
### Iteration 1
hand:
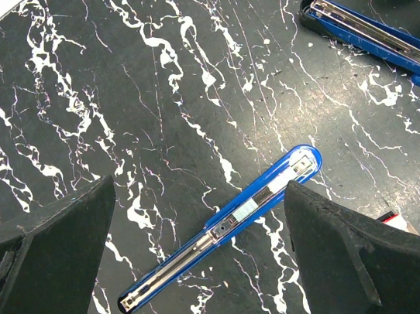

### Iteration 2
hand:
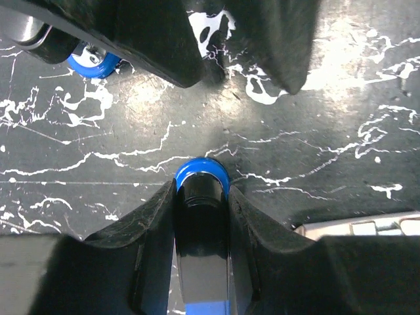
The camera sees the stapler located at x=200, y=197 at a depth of 13.0cm.
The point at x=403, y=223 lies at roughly 15.1cm from the camera.
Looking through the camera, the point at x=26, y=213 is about 21.7cm away.
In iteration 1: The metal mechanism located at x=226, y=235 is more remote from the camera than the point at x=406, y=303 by 26.4cm.
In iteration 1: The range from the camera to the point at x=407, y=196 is 32.1cm.
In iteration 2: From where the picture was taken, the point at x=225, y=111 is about 16.6cm away.
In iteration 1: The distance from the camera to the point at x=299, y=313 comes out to 34.1cm.
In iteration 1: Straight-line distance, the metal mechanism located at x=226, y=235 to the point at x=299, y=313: 12.2cm.
